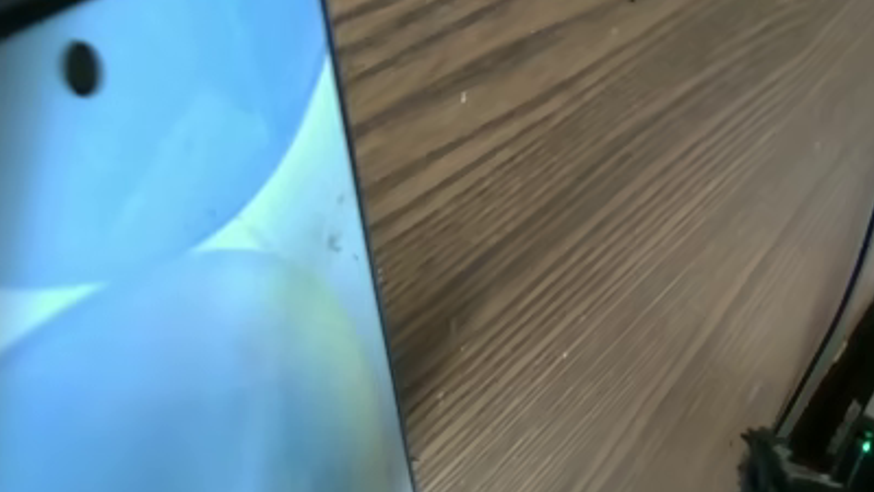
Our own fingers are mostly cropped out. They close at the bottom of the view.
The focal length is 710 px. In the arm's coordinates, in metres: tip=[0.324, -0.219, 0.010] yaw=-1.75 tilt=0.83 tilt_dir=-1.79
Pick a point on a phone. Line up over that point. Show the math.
Phone: pixel (99, 431)
Spot straight below the gripper: (379, 392)
Offset right in the image ≈ -0.038 m
Offset up in the image ≈ 0.023 m, after correcting for the viewing angle (in raw pixels, the point is below the landing spot)
Image right, in the arm's axes = (cos(yaw), sin(yaw)) = (cos(-1.75), sin(-1.75)) = (-0.178, -0.984)
Image up, in the arm's axes = (-sin(yaw), cos(yaw)) = (0.984, -0.178)
Move = offset right * image right + offset up * image up = -0.038 * (-0.178, -0.984) + 0.023 * (0.984, -0.178) = (0.029, 0.033) m
New position = tip + move = (0.324, -0.219) + (0.029, 0.033) = (0.353, -0.186) m
Distance to move = sqrt(0.029^2 + 0.033^2) = 0.044 m
Lined up already (within 0.02 m)? 0.044 >= 0.02, so no
